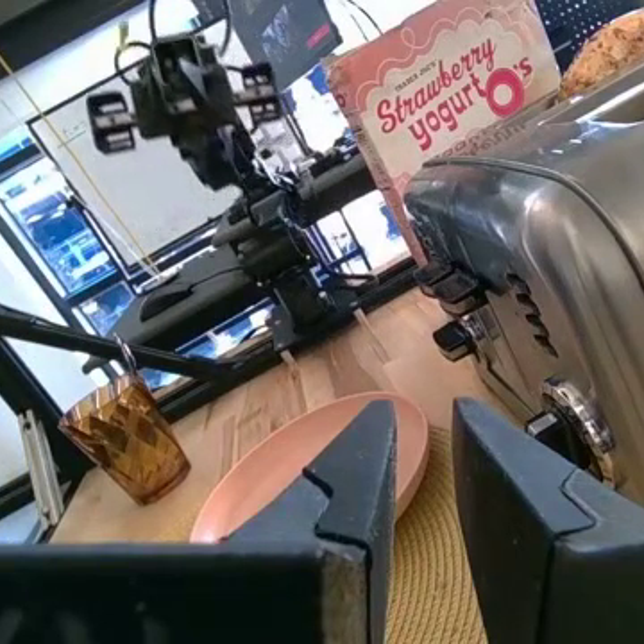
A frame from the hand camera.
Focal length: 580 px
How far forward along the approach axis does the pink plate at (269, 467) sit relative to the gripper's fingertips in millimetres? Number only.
307
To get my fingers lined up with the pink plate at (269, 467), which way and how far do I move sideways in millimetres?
left by 93
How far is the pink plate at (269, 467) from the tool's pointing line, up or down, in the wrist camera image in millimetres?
down by 220
